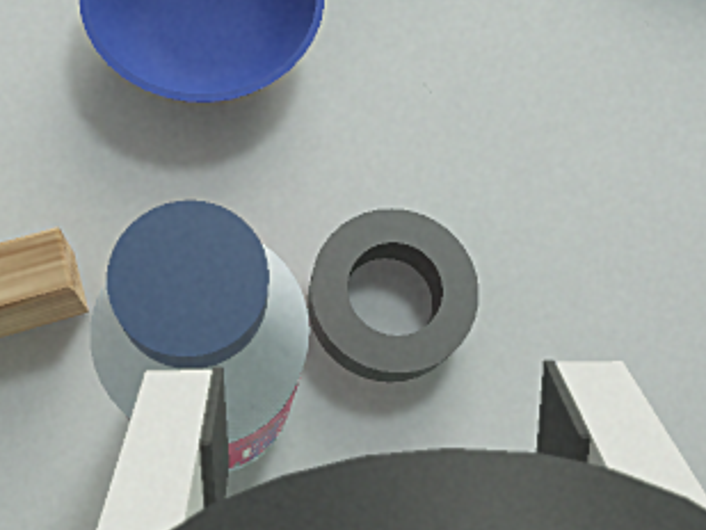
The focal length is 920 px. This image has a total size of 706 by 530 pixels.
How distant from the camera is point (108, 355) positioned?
0.648 ft

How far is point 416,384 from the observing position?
0.319m

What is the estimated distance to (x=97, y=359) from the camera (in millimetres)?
204

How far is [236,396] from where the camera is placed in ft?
0.640

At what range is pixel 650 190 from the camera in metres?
0.350

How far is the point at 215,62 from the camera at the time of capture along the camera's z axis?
34.1cm

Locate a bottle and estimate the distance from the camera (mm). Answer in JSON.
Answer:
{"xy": [202, 316], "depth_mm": 167}

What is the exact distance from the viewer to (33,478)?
29.7 cm

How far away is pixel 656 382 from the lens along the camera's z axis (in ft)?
1.079
